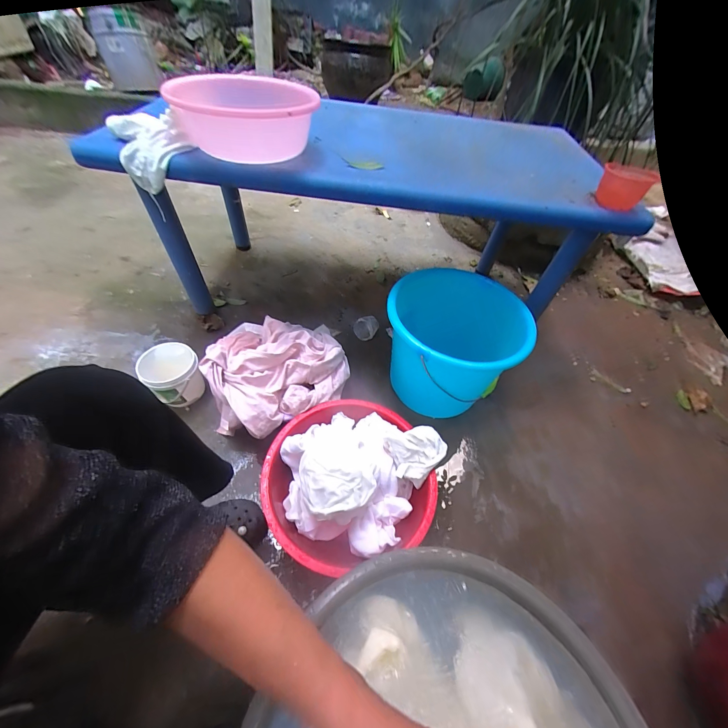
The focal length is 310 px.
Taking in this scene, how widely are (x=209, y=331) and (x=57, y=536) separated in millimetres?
830

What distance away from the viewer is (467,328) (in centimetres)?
84.1

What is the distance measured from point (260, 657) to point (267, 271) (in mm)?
1127

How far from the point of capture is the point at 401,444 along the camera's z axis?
0.638 meters

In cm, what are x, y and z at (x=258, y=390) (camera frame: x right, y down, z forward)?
(-22.7, 5.8, 66.7)

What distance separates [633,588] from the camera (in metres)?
0.620

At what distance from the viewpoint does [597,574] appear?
2.112 ft

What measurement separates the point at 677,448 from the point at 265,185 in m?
1.183

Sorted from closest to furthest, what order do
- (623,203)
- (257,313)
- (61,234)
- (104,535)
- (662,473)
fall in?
1. (104,535)
2. (623,203)
3. (662,473)
4. (257,313)
5. (61,234)

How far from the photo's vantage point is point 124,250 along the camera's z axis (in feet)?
3.763

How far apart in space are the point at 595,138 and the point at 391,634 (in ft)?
4.873

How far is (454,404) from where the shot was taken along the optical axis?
0.821 m

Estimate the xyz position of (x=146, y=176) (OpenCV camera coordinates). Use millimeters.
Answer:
(-416, -359, 594)

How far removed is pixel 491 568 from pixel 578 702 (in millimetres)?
165

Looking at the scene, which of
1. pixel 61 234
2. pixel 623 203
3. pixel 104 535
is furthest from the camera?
pixel 61 234

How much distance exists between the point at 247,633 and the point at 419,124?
1.091m

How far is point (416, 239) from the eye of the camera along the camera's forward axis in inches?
53.42

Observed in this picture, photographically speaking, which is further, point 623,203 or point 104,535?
point 623,203

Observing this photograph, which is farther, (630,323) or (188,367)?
(630,323)

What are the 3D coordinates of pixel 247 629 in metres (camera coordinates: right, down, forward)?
(-0.083, 0.191, 0.223)

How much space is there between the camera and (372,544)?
583 millimetres

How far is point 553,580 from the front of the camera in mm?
648
